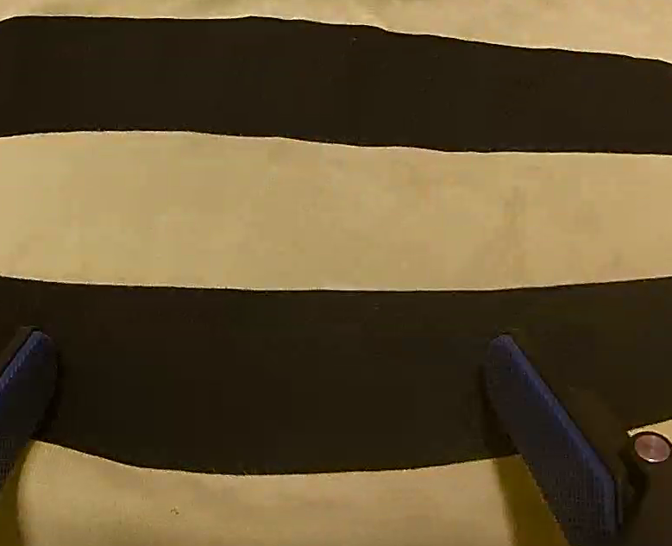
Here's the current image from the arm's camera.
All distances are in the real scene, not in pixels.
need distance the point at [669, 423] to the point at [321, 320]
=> 99 mm
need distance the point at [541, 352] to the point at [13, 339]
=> 121 mm
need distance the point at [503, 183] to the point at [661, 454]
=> 85 mm
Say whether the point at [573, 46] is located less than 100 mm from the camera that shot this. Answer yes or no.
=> no
